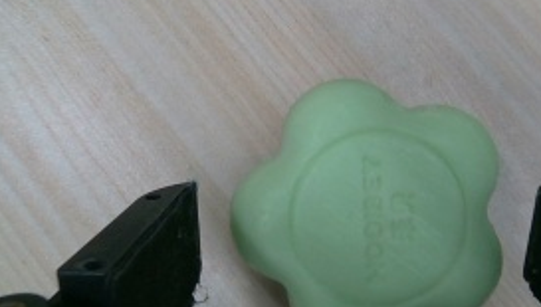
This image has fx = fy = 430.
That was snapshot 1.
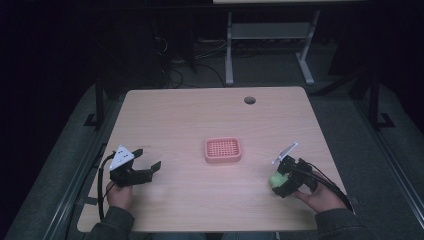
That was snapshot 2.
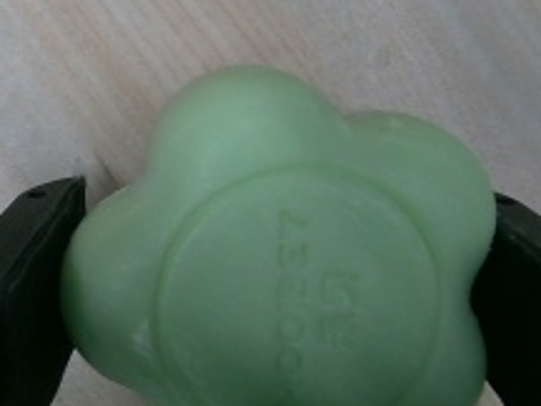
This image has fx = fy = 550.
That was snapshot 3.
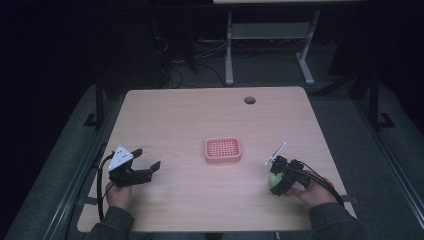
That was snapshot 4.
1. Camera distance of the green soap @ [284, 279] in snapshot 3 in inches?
2.8in
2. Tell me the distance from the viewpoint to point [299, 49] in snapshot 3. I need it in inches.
4.1in
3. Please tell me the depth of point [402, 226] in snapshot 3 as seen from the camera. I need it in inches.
2.9in
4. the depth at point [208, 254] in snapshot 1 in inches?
5.1in
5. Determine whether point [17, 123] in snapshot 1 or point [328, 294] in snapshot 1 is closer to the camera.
point [328, 294] in snapshot 1
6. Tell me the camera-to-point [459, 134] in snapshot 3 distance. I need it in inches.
4.4in
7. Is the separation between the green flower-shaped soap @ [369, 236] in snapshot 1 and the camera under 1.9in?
no
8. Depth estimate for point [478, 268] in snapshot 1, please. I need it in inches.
3.6in
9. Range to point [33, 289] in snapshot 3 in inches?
2.7in
